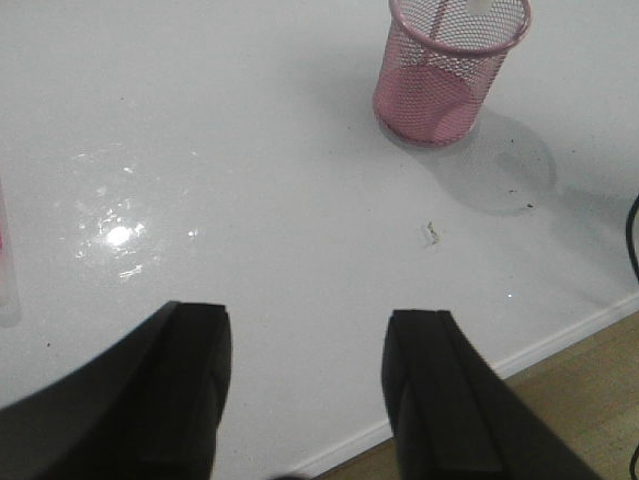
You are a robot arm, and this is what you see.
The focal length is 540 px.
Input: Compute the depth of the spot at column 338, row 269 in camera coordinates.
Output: 0.357 metres.
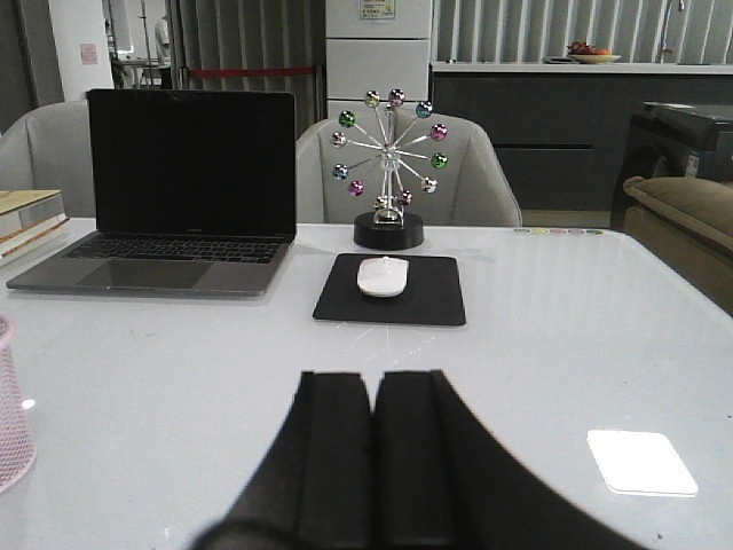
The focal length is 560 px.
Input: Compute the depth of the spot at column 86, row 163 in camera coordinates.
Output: 1.229 metres.
